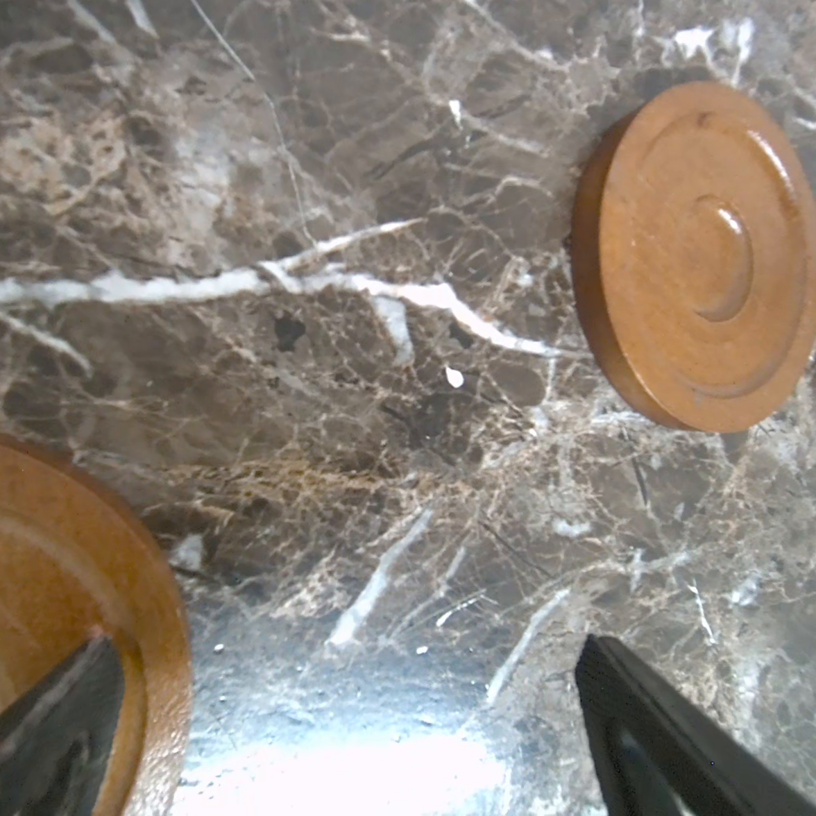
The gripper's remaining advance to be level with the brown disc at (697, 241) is 102mm.
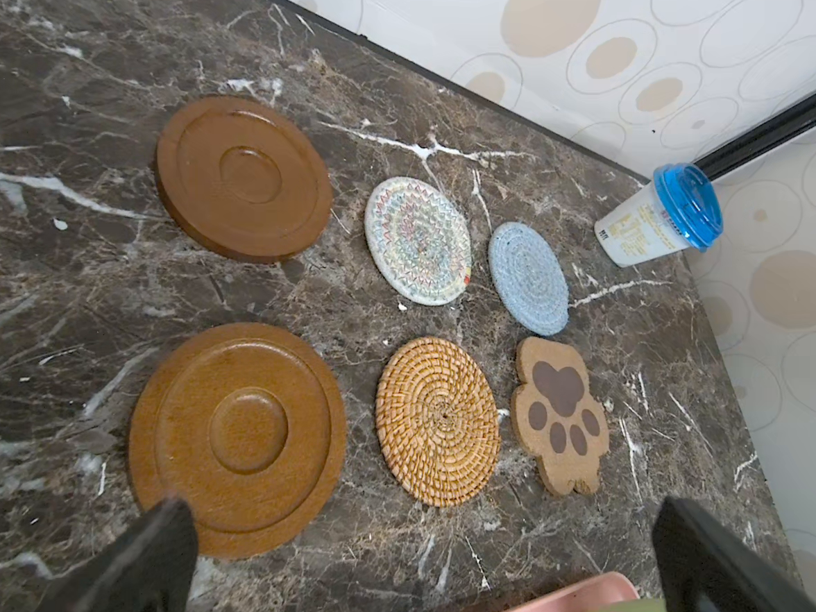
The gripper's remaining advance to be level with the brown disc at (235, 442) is 118mm.
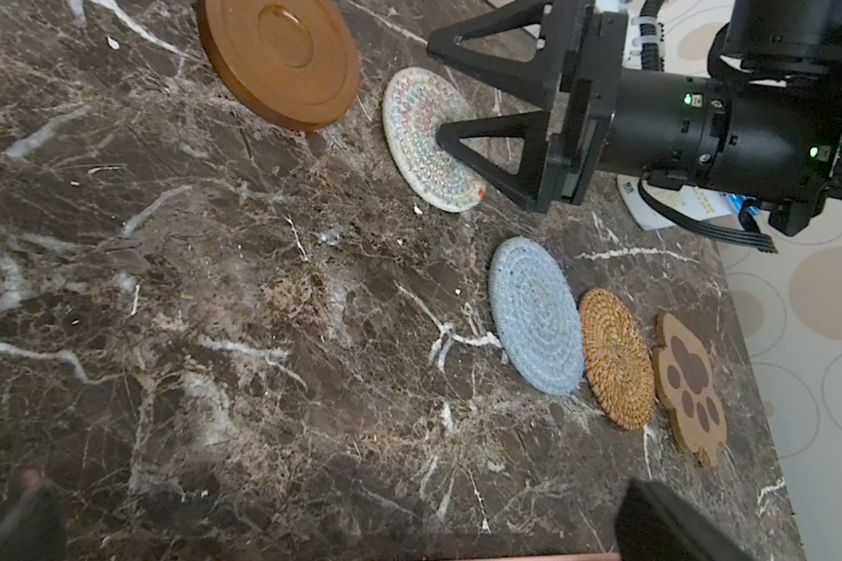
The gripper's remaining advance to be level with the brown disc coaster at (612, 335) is 307mm.
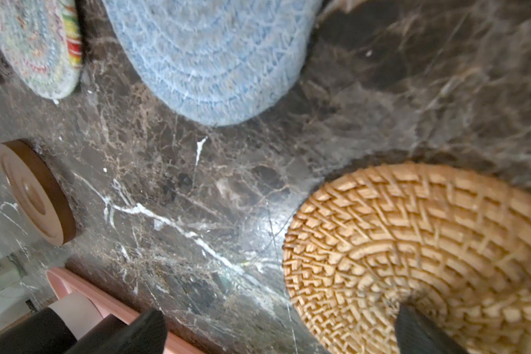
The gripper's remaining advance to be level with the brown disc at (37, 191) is 147mm.
